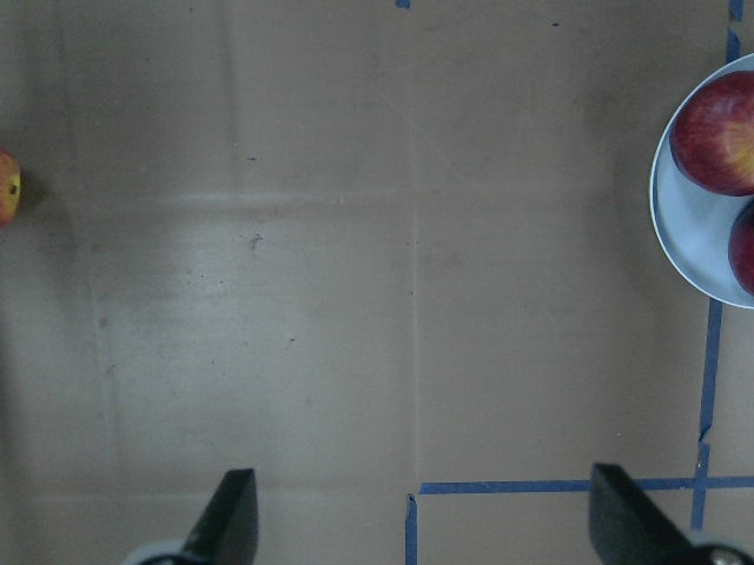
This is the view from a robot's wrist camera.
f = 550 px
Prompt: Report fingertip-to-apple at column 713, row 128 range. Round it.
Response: 30 cm, roughly.

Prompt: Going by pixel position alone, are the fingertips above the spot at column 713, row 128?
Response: No.

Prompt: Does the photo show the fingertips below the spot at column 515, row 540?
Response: No.

